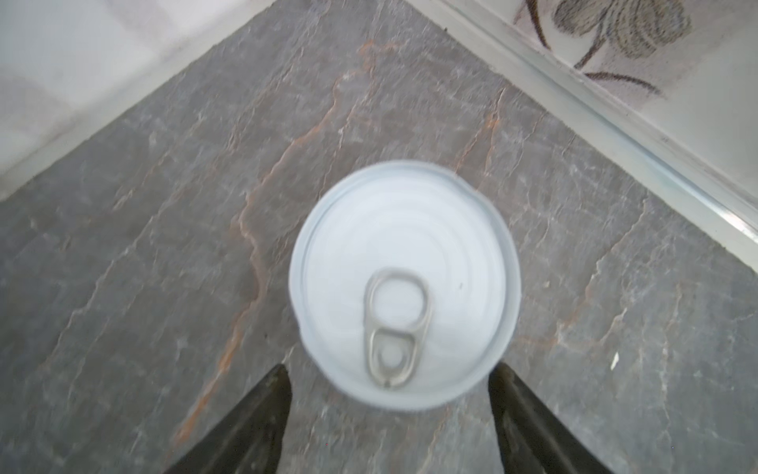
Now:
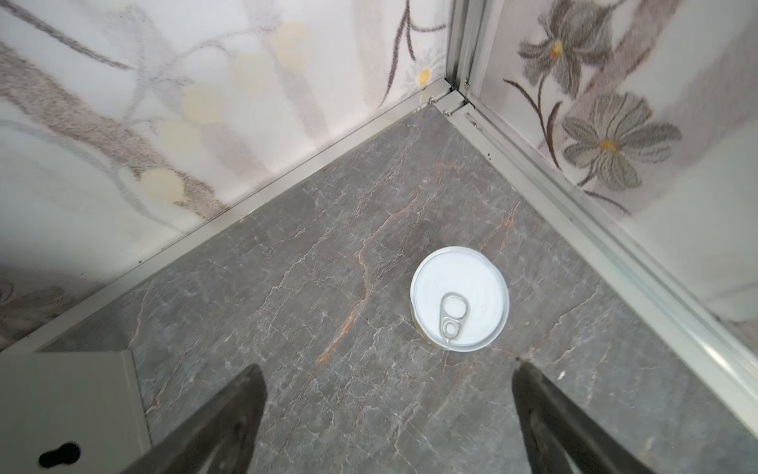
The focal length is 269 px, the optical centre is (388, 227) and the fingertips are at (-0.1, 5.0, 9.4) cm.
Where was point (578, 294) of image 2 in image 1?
[618, 220]
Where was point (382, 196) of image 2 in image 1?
[273, 112]
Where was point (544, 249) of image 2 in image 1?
[555, 158]
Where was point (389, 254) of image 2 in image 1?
[296, 209]
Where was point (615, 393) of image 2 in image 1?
[702, 372]
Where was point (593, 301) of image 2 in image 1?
[642, 228]
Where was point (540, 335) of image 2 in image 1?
[571, 300]
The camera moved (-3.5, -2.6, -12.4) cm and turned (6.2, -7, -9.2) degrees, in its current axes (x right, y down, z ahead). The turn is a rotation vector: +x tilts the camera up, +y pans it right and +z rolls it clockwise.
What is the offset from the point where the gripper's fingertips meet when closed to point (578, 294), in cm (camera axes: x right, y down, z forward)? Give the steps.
Match in image 1: (618, 220)
Lens distortion: small
With the camera's turn undone = (618, 220) rotated by (-6.2, 7, 9.2) degrees = (680, 295)
Shift in x = 680 - 578 = 102 px
Pixels from centre = 680 - 388 = 292 px
Depth = (focal length × move right - pixels from centre × move ahead) / shift = (269 × (-3.5) - 292 × (-12.4)) / 102 = (-941.5 - (-3620.8)) / 102 = 2679.3 / 102 = 26.3 cm
Right of the camera ≈ 18.5 cm
Down from the camera ≈ 6.2 cm
Offset = (right, down, depth) - fingertips = (18.5, 6.2, 26.3) - (-0.1, 5.0, 9.4) = (18.6, 1.2, 16.9) cm
Would the fingertips close on that exact spot? no
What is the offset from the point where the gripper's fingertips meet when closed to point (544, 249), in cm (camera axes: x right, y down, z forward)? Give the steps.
Match in image 1: (555, 158)
Lens distortion: small
With the camera's turn undone = (555, 158) rotated by (-6.2, 7, 9.2) degrees = (608, 215)
Shift in x = 608 - 544 = 64 px
Pixels from centre = 608 - 388 = 220 px
Depth = (focal length × move right - pixels from centre × move ahead) / shift = (269 × (-3.5) - 220 × (-12.4)) / 64 = (-941.5 - (-2728)) / 64 = 1786.5 / 64 = 27.9 cm
Right of the camera = (x - centre x) × depth / focal length = (544 - 388) × 27.9 / 269 = 16.2 cm
Down from the camera = (y - centre y) × depth / focal length = (249 - 227) × 27.9 / 269 = 2.3 cm
Offset = (right, down, depth) - fingertips = (16.2, 2.3, 27.9) - (-0.1, 5.0, 9.4) = (16.3, -2.7, 18.5) cm
Would the fingertips close on that exact spot? no
